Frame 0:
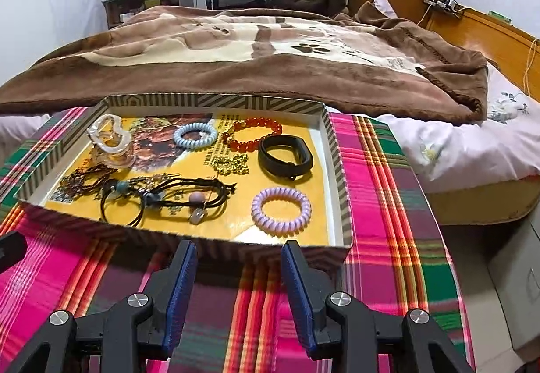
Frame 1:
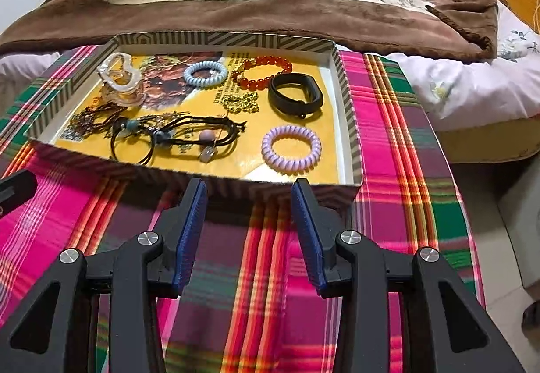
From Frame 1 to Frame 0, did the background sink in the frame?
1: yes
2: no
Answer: 1
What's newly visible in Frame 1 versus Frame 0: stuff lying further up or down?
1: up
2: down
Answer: 2
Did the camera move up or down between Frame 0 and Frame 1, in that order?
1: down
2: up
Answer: 1
